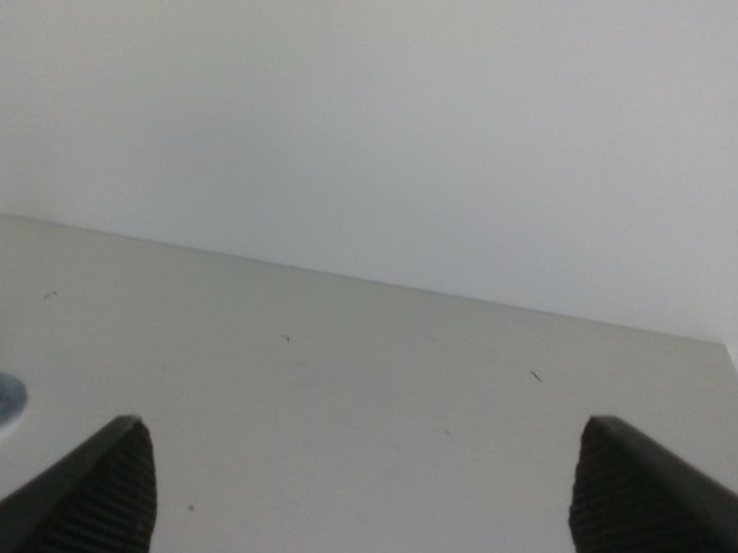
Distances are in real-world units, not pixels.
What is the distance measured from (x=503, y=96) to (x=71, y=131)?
423mm

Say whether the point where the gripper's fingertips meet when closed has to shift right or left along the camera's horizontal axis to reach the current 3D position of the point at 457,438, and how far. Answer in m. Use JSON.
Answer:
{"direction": "right", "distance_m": 0.063}

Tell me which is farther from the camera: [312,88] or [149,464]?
[312,88]

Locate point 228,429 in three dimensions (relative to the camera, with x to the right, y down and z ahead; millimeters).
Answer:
(-98, 106, 476)

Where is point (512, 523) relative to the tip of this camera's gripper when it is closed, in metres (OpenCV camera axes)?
(0.087, 0.117, 0.310)

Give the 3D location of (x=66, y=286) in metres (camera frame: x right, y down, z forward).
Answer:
(-0.280, 0.009, 0.629)

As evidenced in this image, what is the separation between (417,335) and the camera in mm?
613

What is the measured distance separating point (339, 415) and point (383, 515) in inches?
3.83

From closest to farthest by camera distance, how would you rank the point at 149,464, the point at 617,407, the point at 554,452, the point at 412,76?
1. the point at 149,464
2. the point at 554,452
3. the point at 617,407
4. the point at 412,76

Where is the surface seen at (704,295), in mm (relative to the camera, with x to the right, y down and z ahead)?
(293, 17, 632)

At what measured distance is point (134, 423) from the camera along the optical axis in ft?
0.35

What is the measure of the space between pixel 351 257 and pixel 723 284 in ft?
1.09

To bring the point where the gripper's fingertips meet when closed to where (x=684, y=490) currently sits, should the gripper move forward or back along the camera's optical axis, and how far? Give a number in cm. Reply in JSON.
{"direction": "back", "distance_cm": 2.7}

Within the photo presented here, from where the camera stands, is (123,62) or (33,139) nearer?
(123,62)

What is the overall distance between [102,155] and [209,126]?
0.417 feet

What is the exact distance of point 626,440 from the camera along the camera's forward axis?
4.18 inches

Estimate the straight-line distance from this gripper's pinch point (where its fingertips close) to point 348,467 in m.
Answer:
0.35

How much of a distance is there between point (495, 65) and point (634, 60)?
10.4 centimetres

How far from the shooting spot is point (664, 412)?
0.55m

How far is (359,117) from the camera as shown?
62.1cm

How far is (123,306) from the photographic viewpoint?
60.8 centimetres

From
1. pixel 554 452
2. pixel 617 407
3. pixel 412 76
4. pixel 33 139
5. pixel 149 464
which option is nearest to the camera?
pixel 149 464

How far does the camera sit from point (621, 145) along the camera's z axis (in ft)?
1.93

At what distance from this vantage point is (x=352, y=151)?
637mm

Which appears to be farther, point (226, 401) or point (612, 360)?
point (612, 360)

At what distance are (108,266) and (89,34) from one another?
0.22 m

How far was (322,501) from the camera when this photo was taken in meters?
0.43
